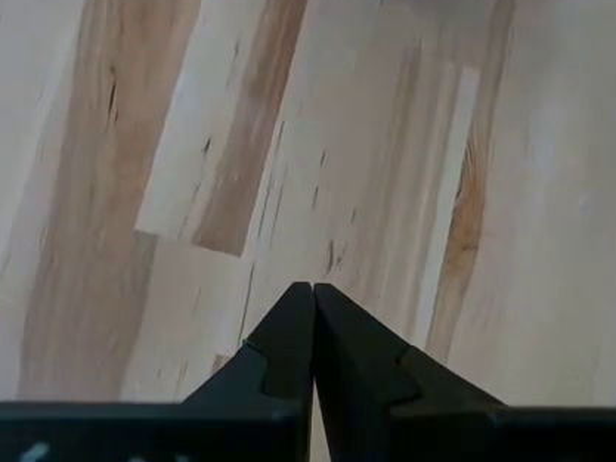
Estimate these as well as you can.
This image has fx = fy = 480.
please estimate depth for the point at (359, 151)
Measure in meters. The camera sees the point at (359, 151) at a depth of 0.211m.
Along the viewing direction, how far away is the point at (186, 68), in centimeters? The range from the camera to the point at (186, 68) is 19.5cm.
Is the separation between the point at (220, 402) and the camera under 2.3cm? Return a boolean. False
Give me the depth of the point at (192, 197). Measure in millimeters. From the viewpoint of this photo, the point at (192, 197) is 192mm away.
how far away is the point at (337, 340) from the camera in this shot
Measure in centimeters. From the lens, the point at (337, 340) is about 8.0cm away.
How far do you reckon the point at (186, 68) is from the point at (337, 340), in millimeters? A string stretched from the point at (186, 68) to the point at (337, 340) would measure 154mm.
